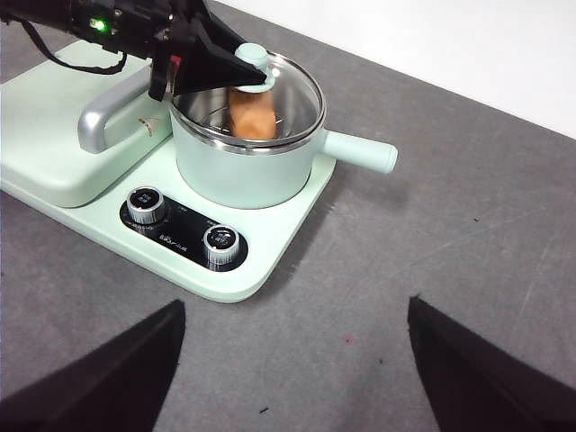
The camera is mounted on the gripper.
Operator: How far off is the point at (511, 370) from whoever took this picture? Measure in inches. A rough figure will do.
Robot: about 3 in
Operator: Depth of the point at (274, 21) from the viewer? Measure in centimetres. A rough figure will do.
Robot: about 80 cm
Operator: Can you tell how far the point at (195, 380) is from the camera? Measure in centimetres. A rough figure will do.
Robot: about 36 cm
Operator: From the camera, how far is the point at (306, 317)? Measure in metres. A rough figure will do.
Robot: about 0.42 m
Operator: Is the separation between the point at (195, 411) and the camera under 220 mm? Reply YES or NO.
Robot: NO
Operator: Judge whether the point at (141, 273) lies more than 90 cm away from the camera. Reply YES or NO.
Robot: NO
